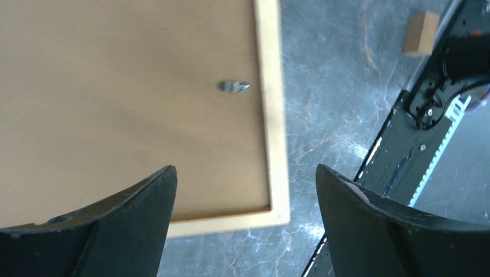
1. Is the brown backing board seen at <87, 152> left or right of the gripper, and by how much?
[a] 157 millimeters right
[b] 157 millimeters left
b
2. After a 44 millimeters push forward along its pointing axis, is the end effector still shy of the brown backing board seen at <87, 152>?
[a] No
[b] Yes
b
